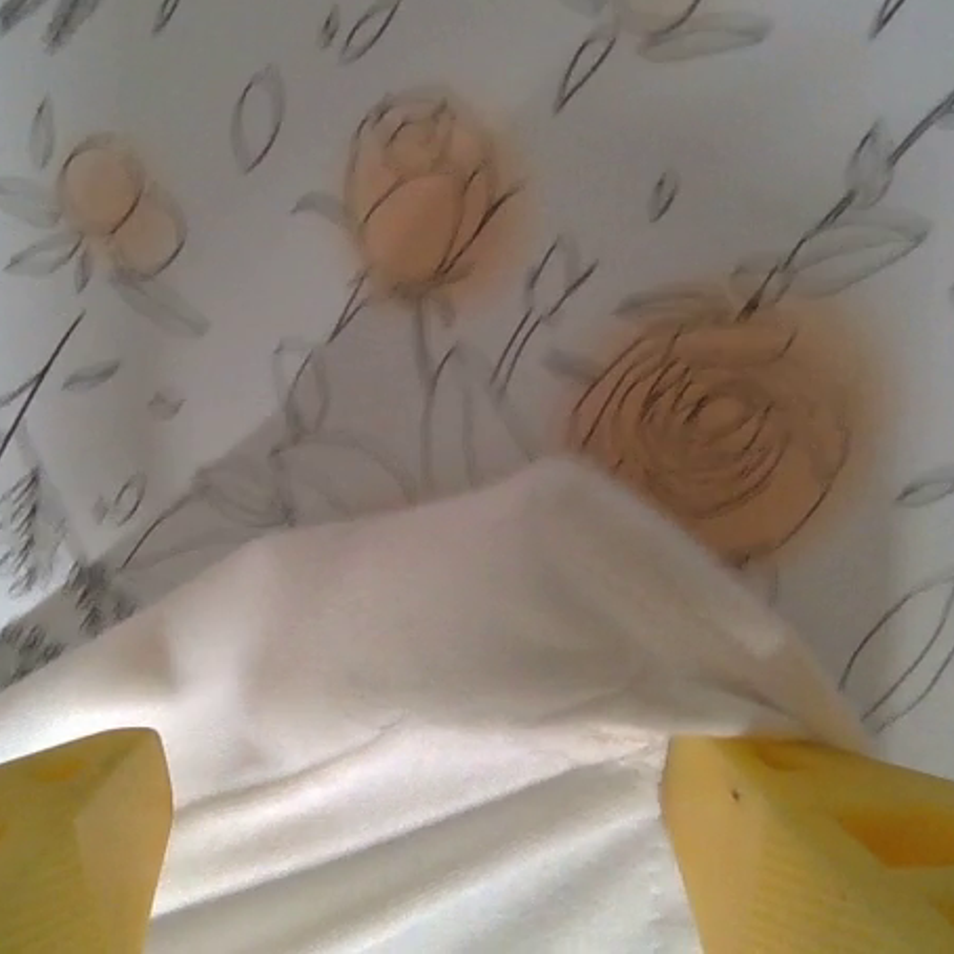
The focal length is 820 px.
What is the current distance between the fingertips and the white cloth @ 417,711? 0.006 metres
